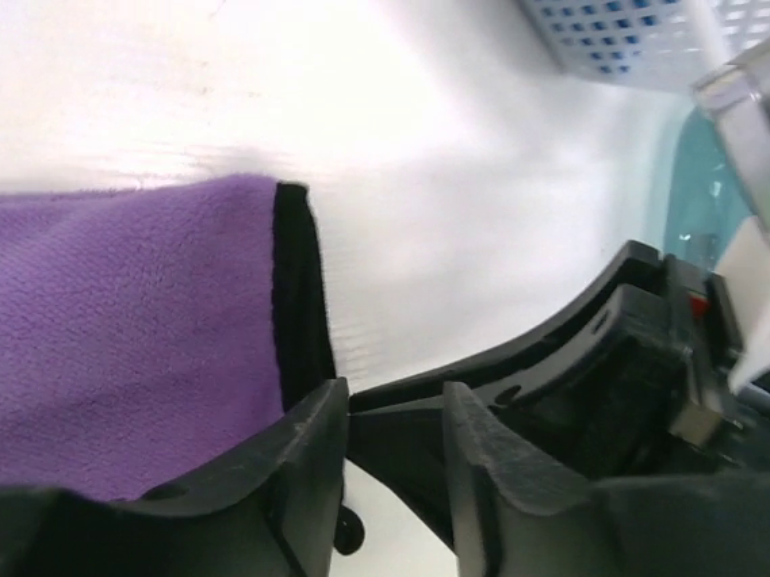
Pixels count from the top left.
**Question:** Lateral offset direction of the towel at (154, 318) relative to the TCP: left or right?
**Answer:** left

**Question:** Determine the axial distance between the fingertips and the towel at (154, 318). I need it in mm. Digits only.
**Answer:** 25

